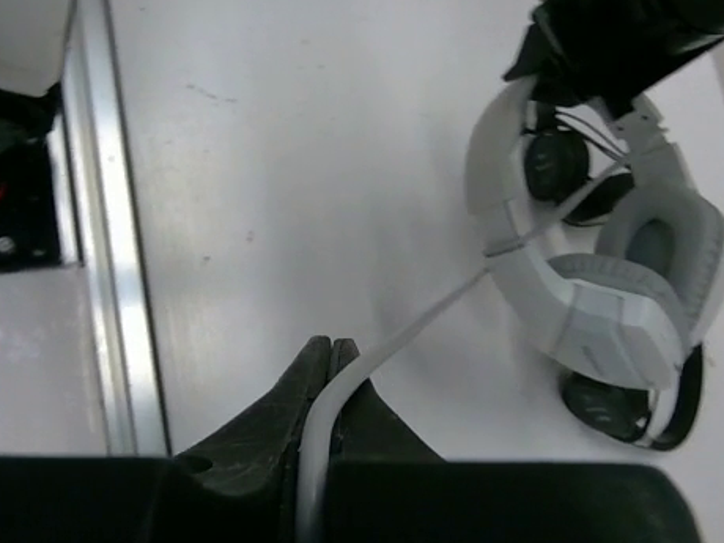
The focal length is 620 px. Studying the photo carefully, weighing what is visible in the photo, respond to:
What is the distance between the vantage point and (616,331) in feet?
1.186

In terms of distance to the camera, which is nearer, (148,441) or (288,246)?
(148,441)

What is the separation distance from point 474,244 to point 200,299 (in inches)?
10.01

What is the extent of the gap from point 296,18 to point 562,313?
0.363 m

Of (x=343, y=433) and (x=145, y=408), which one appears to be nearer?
(x=343, y=433)

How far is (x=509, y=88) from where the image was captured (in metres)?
0.384

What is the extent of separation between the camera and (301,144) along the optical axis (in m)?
0.532

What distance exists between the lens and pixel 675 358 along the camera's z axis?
0.377 metres

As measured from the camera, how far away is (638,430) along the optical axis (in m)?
0.543

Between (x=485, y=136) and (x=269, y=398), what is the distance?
30.9 centimetres

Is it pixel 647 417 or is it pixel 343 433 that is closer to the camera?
pixel 343 433

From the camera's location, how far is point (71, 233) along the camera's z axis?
1.458 ft

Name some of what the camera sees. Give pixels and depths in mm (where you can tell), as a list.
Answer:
- headphones (611,299): 363 mm
- thin grey cable (427,310)
- metal rail (106,213): 461 mm

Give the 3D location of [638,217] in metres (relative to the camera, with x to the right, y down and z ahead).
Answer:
(0.198, -0.038, 0.443)

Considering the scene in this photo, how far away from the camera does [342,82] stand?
1.834ft

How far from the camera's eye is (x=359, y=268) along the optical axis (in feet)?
1.733

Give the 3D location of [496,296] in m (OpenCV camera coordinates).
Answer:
(0.124, 0.023, 0.573)

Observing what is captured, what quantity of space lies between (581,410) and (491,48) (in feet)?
1.208
